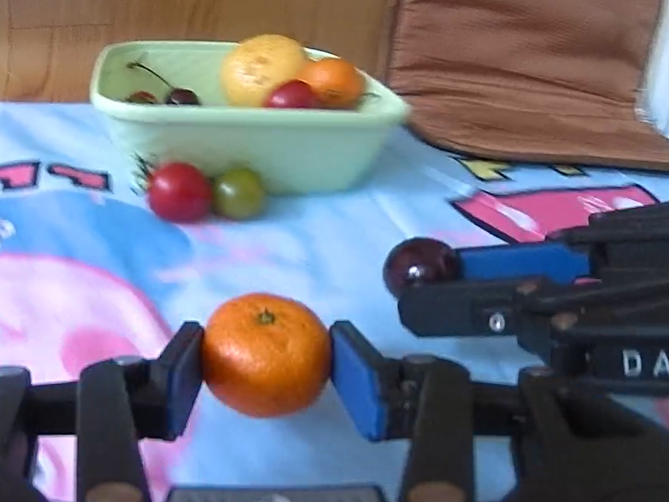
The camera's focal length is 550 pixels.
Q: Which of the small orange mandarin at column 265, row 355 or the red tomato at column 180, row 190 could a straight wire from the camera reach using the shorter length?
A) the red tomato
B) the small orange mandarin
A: B
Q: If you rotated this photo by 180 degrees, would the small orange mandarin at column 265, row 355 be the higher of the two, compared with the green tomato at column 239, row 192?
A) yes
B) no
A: A
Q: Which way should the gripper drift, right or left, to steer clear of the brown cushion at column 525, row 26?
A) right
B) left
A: B
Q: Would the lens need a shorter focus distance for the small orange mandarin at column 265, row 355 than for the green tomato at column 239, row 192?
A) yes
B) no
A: A
